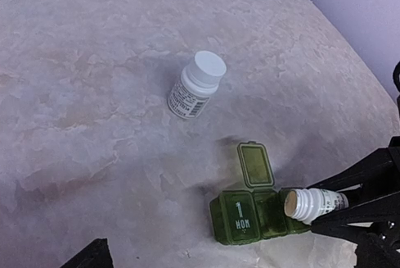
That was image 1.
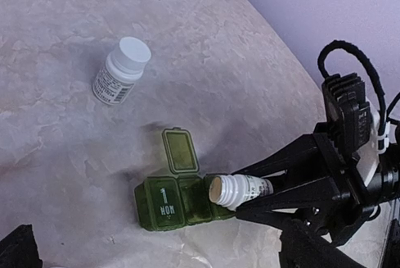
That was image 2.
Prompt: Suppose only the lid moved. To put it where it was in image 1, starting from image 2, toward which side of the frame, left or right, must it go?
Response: right

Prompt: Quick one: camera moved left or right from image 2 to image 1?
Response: left

